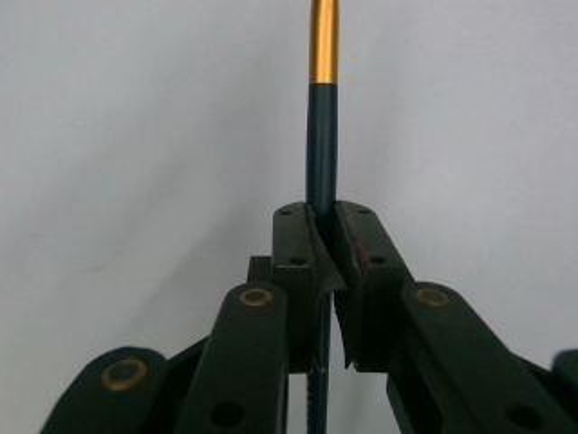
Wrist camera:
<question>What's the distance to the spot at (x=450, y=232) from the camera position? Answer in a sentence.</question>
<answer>The camera is separated from the spot at (x=450, y=232) by 14.3 cm.</answer>
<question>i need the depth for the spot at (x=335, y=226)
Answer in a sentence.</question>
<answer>The camera is separated from the spot at (x=335, y=226) by 9.4 cm.</answer>
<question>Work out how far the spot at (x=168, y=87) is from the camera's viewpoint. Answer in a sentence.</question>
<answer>The picture puts the spot at (x=168, y=87) at a depth of 14.9 cm.</answer>
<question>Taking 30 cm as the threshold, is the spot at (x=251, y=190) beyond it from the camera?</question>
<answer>Nope.</answer>
